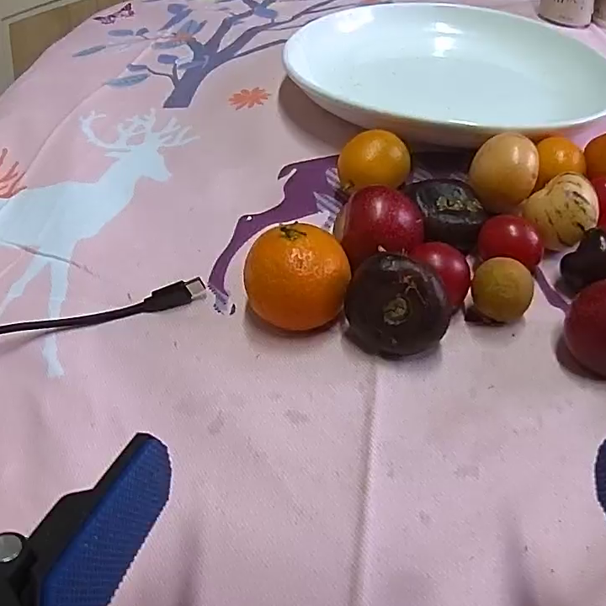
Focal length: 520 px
Question: check: width of the dark brown fruit seen at 396,305 < 78 mm? Return a boolean.
Answer: True

Question: How much distance lies between the dark brown fruit seen at 396,305 and the white oval plate seen at 433,72, point to point?
Answer: 268 mm.

